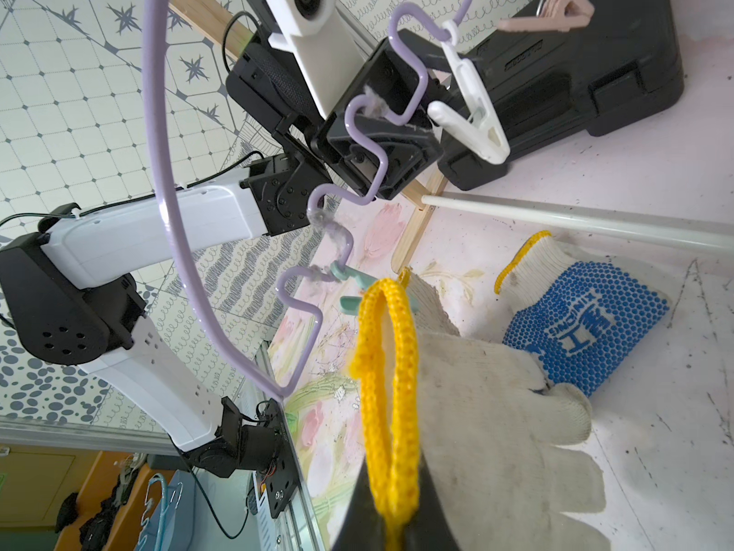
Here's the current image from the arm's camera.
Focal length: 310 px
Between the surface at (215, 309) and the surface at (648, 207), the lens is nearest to the surface at (648, 207).
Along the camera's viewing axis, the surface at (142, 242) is 11.8 in out.
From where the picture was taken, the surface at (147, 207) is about 11.4 in away.
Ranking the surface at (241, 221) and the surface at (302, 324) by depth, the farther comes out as the surface at (302, 324).
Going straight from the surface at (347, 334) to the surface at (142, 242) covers 12.4 in.
